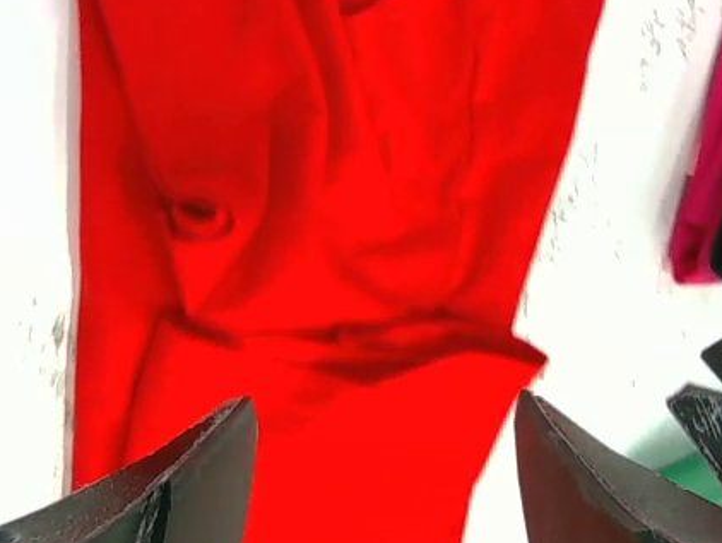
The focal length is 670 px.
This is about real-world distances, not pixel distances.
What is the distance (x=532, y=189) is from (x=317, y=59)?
0.464 feet

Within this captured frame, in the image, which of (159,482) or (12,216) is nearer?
(159,482)

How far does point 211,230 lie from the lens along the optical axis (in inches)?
9.44

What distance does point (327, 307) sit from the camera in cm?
28.0

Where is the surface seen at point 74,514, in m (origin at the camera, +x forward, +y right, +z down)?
(0.080, -0.035, 0.030)

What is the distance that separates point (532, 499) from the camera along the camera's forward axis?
4.91 inches

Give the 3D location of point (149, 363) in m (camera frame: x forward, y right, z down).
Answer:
(0.245, -0.077, 0.034)

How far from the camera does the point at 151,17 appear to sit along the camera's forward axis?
217mm

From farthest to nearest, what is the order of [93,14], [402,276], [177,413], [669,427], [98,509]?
[669,427] > [402,276] > [177,413] > [93,14] > [98,509]

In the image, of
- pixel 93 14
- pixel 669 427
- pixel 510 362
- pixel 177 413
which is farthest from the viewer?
pixel 669 427

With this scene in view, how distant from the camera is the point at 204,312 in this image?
0.801ft

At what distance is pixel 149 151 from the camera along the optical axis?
0.226 metres

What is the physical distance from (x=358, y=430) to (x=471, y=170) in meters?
0.135

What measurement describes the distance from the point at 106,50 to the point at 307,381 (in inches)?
5.71

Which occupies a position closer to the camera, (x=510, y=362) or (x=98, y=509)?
(x=98, y=509)

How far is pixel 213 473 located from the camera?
110 millimetres

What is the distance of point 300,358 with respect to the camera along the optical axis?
0.279 metres

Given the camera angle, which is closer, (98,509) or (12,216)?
(98,509)

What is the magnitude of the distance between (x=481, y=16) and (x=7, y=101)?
19.1cm

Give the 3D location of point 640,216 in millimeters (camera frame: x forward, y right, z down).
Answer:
(452, 191, -37)

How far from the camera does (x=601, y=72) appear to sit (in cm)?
38.3

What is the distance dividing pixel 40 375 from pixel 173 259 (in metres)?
0.062

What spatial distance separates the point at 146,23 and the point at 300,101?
0.058 meters
